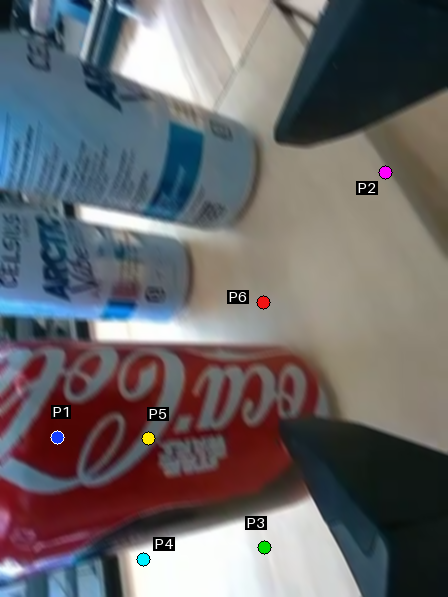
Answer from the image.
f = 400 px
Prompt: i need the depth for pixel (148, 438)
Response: approx. 10.9 centimeters

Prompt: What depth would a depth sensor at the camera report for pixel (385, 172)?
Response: approx. 14.7 centimeters

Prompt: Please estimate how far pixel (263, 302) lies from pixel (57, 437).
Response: approx. 12.1 centimeters

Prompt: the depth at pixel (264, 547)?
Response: approx. 18.0 centimeters

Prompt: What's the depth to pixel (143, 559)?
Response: approx. 38.4 centimeters

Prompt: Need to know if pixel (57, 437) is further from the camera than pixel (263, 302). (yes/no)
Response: no

